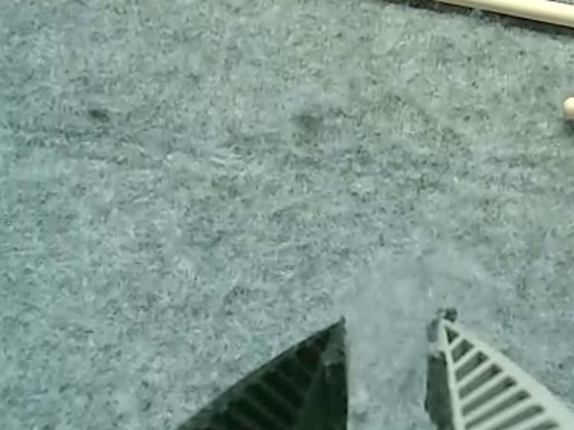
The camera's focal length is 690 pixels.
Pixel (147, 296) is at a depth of 18.8 cm.
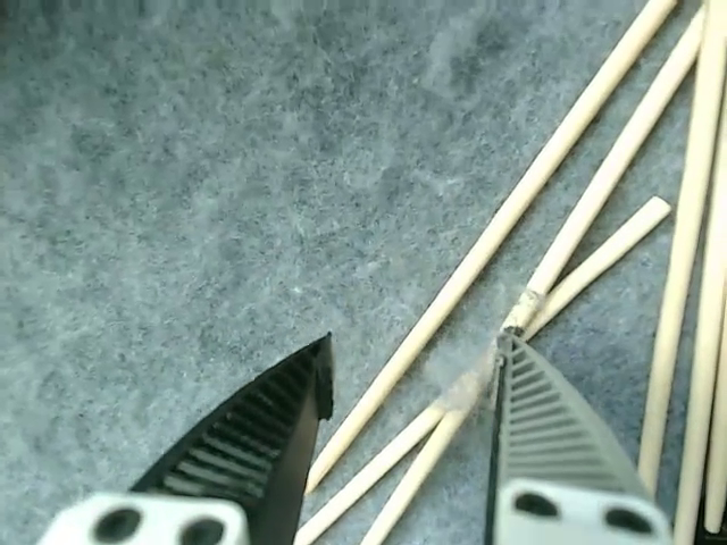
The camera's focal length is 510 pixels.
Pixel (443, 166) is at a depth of 13.6 cm.
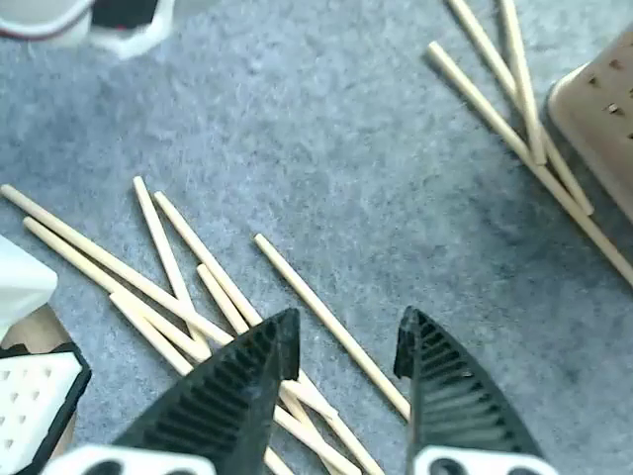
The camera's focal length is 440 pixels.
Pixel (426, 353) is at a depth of 10.9 cm.
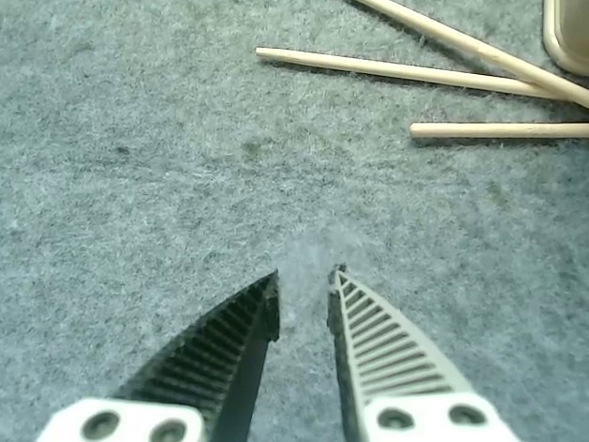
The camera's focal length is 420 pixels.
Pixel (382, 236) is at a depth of 17.0 cm.
